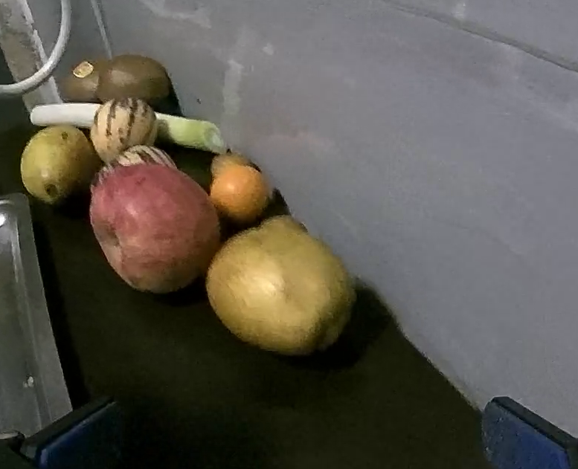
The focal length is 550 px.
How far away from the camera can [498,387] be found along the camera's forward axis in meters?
0.193

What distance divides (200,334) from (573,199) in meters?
0.185

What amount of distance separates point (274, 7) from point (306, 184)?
9.3 centimetres

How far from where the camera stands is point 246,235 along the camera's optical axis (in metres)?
0.234

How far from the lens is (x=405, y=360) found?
0.229 meters

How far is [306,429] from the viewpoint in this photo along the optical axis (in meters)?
0.210

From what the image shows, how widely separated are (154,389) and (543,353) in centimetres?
16.4

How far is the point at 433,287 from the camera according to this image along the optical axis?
0.210 meters

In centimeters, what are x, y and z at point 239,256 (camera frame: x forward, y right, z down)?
(22.4, -2.0, 0.9)

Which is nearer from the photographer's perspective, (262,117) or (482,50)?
(482,50)

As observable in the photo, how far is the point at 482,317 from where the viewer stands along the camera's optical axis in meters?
0.187

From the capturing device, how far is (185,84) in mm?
426

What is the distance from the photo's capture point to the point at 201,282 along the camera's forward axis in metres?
0.289

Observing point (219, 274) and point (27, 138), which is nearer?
point (219, 274)

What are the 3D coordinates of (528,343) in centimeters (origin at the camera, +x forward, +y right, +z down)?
(16.7, 7.8, 3.5)

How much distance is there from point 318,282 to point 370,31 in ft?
0.310

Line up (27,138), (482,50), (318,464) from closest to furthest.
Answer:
1. (482,50)
2. (318,464)
3. (27,138)

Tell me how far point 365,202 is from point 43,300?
0.176m

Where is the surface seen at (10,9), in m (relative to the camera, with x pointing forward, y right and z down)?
(0.682, -0.399, -0.327)

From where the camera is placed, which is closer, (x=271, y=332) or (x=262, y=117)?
(x=271, y=332)

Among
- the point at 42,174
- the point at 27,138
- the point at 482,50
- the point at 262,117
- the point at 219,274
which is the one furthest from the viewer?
the point at 27,138

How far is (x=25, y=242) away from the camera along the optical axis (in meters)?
0.325
